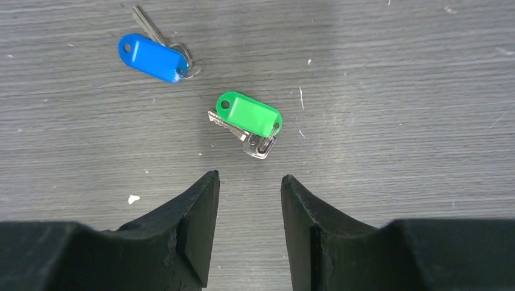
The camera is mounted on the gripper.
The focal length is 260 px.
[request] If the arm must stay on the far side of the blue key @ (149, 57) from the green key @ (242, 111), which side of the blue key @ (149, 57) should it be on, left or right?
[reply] left
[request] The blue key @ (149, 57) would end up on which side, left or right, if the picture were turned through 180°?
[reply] right
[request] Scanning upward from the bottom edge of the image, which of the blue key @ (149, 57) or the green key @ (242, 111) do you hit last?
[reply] the blue key
